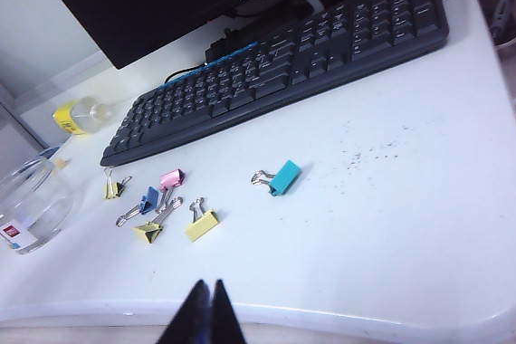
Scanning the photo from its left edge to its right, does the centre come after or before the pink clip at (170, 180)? after
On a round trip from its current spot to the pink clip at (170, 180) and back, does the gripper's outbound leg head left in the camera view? yes
